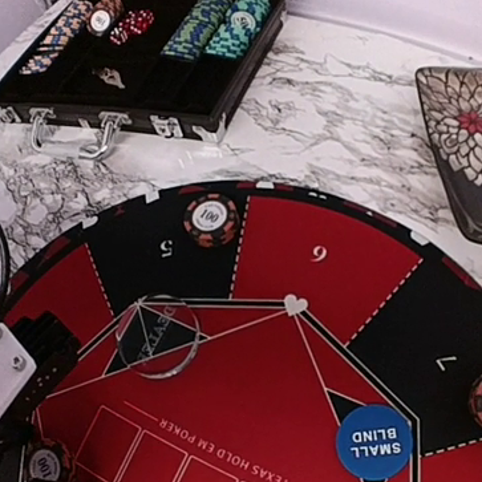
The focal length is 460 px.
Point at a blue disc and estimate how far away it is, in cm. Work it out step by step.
Pixel: (375, 442)
Edges: (374, 405), (374, 480)
Size in pixels = 480 - 405 = 75 px
Real size ≈ 4.7 cm
Depth = focal length · real size / size in pixels = 460 · 4.7 / 75 = 28.8 cm
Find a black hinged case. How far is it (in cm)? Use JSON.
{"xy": [171, 98], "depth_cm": 37.9}
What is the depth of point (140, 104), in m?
0.366
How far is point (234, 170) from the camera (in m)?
0.371
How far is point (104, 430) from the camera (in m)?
0.295
